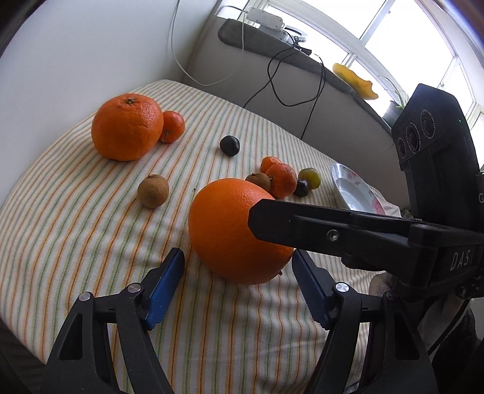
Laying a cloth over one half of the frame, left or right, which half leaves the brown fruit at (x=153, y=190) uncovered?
right
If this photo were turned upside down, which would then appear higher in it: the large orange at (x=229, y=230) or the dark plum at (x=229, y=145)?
the large orange
